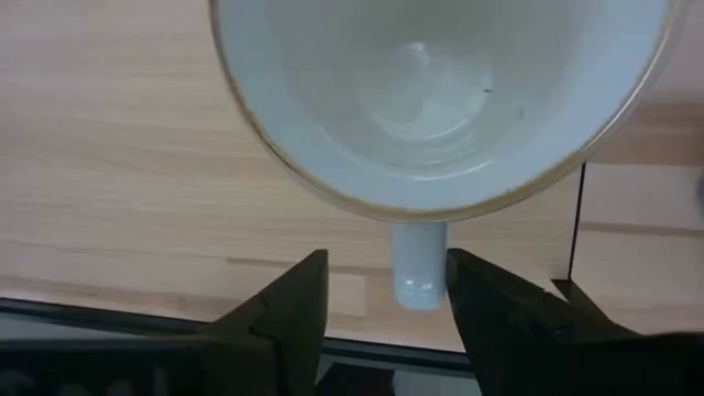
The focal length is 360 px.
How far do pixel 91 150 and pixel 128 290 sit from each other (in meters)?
0.104

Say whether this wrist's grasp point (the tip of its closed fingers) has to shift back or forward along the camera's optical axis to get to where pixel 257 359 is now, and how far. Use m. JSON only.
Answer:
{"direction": "back", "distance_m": 0.058}

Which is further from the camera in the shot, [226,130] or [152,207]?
[152,207]

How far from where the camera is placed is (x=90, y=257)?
10.20 inches

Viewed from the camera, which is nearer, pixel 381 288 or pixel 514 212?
pixel 514 212

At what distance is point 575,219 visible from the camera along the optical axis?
20.1 cm

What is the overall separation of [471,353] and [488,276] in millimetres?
22

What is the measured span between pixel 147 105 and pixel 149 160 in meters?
0.034

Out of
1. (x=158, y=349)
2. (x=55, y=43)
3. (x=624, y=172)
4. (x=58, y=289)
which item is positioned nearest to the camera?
(x=158, y=349)

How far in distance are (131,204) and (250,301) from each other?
21.0 centimetres

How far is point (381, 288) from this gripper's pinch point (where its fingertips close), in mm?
142

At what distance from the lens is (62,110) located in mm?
230

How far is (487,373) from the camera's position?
0.262ft

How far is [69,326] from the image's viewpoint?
0.281 metres

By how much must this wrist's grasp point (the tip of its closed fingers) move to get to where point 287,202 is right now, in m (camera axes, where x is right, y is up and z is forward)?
(-0.050, 0.017, 0.107)

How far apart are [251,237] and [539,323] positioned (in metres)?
0.192

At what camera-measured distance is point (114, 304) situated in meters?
0.268

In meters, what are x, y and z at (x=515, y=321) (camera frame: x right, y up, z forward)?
(0.031, -0.023, 0.068)

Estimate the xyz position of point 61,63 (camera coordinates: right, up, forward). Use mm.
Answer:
(-183, 86, 221)

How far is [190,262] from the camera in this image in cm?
24.3

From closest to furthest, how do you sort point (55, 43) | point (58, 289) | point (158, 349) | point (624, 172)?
point (158, 349) < point (624, 172) < point (55, 43) < point (58, 289)

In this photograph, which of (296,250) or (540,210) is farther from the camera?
(296,250)

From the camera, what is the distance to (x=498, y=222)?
20.7cm

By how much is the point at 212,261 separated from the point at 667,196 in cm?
27.4

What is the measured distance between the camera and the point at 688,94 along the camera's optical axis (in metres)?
0.181

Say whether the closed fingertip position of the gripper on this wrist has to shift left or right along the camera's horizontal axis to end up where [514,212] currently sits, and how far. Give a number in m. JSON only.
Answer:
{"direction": "right", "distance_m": 0.082}

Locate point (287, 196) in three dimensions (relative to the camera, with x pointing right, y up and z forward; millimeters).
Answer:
(-39, 2, 215)
